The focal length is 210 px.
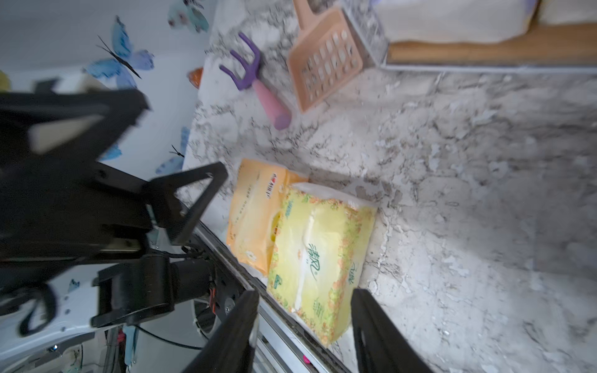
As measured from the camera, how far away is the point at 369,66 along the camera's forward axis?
0.761ft

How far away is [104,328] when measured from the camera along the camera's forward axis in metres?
0.266

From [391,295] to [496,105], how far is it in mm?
171

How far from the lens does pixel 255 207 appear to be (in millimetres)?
253

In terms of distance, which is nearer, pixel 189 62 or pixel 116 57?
pixel 116 57

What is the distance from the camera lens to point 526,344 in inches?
5.54

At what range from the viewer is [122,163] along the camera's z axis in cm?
49.8

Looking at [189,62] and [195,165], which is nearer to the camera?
[195,165]

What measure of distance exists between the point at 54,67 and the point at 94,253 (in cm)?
49.8

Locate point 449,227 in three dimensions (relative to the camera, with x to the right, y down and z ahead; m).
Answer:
(0.124, 0.033, 0.173)

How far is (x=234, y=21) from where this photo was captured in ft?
1.407

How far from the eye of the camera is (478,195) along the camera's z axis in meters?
0.163

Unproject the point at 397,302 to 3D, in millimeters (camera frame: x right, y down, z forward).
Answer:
(90, 100, 192)

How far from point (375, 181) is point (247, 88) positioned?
281mm

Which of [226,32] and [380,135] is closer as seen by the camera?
[380,135]

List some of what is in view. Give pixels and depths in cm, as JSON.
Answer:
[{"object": "yellow-green pack", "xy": [319, 251], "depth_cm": 19.3}]

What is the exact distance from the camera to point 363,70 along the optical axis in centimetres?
23.5

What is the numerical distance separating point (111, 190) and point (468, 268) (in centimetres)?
27.4
